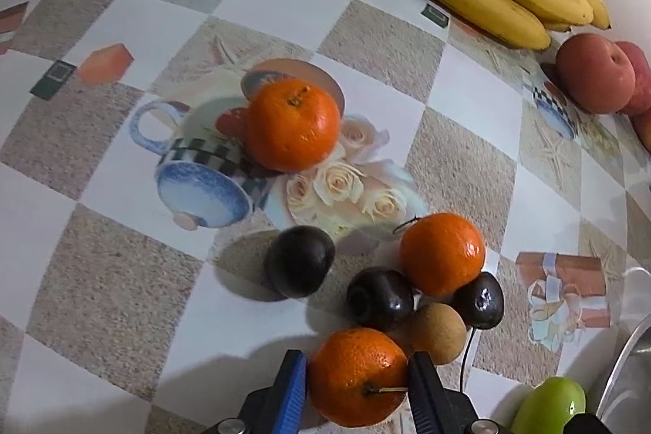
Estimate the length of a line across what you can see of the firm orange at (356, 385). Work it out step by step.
Actual size ≈ 3.6 cm
Edge pixels: (354, 428), (360, 327)
Size in pixels = √((360 - 354)² + (428 - 327)²) = 101 px
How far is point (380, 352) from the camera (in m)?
0.118
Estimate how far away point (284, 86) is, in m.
0.127
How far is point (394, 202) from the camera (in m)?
0.168
